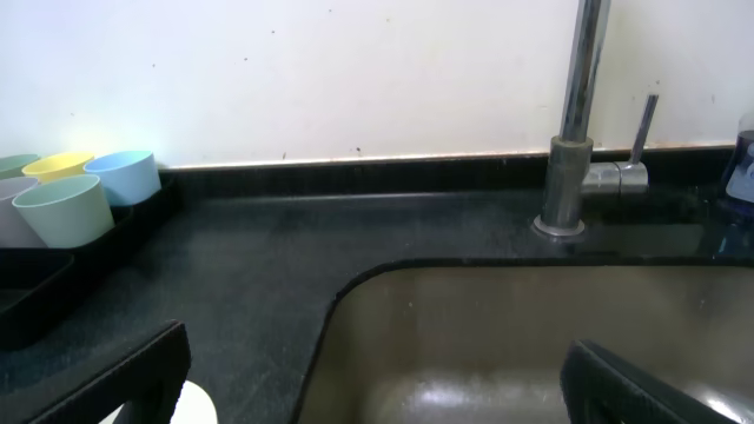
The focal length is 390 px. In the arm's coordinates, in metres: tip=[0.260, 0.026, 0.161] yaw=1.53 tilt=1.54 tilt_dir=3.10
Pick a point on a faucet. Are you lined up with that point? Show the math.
Faucet: at (574, 131)
Where the gripper would land if lowered vertically: below the picture
Offset right in the picture ≈ 0.176 m
Offset up in the picture ≈ 0.286 m
Picture right, in the arm's axes = (cos(yaw), sin(yaw)) = (cos(1.53), sin(1.53)) = (0.041, 0.999)
Picture up, in the arm's axes = (-sin(yaw), cos(yaw)) = (-0.999, 0.041)
Move = offset right × picture right + offset up × picture up = 0.176 × (0.041, 0.999) + 0.286 × (-0.999, 0.041) = (-0.278, 0.188) m
Goal = tip + move = (0.260, 0.026) + (-0.278, 0.188) = (-0.018, 0.214) m
Distance to move = √((-0.278)² + 0.188²) = 0.336 m
Lined up (within 0.02 m)? 0.336 ≥ 0.02, so no
